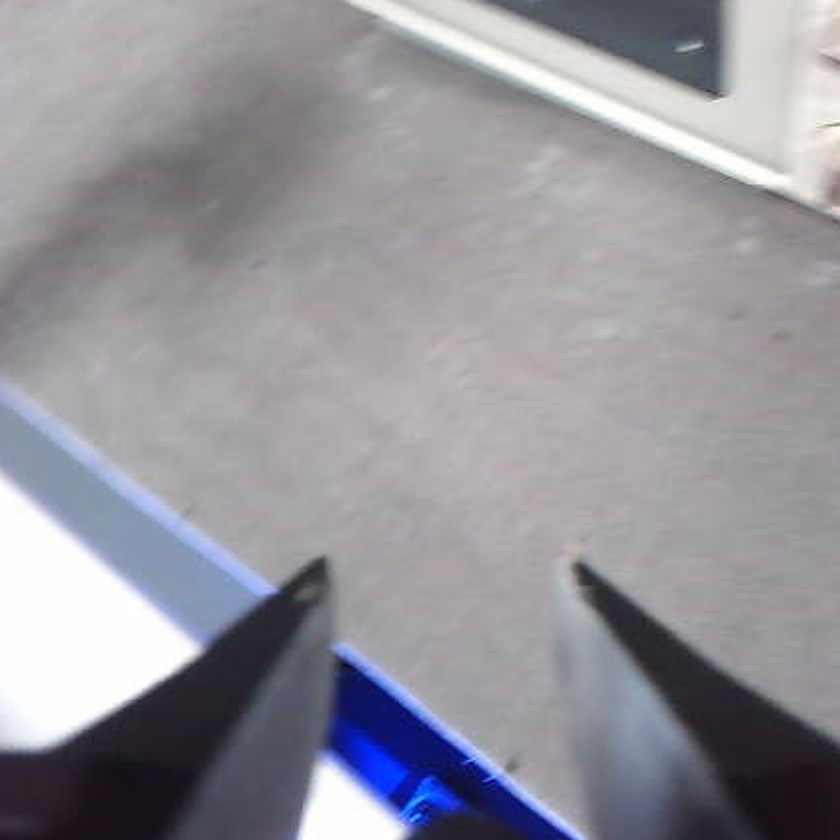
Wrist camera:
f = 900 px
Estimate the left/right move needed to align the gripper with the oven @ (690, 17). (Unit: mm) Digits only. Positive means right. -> 107
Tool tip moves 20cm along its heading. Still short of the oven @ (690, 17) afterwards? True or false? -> true
